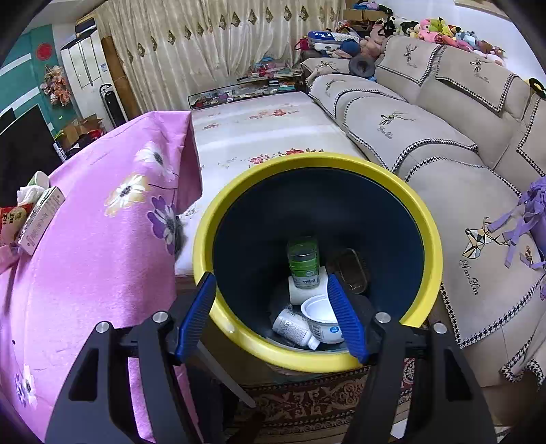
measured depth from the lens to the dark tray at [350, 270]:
0.29 meters
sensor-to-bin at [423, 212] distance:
0.17 meters
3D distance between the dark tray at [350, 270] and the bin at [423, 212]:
0.15 meters
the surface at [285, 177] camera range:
0.25 meters
